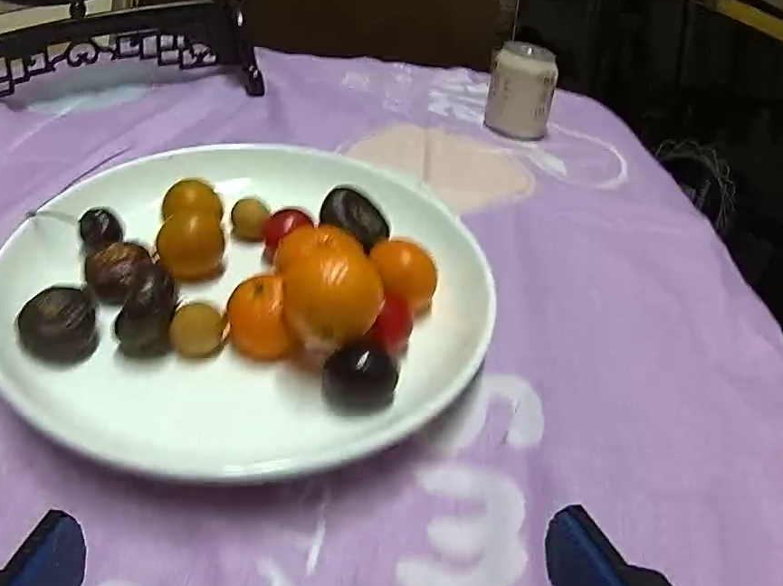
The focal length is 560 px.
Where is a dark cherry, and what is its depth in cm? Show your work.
Pixel: (359, 374)
Edge pixels: (323, 376), (397, 376)
Apparent size = 397 - 323 = 74 px
Actual size ≈ 3.0 cm
Depth = focal length · actual size / apparent size = 560 · 3.0 / 74 = 22.7 cm
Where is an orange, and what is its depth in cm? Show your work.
Pixel: (409, 272)
Edge pixels: (375, 245), (433, 291)
Apparent size = √((433 - 375)² + (291 - 245)²) = 74 px
Actual size ≈ 3.6 cm
Depth = focal length · actual size / apparent size = 560 · 3.6 / 74 = 27.2 cm
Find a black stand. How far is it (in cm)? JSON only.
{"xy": [188, 36], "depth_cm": 54.1}
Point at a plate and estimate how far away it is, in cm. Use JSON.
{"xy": [224, 420], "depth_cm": 22.9}
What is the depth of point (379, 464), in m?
0.22
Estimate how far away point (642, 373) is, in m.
0.26
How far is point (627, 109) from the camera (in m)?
0.99
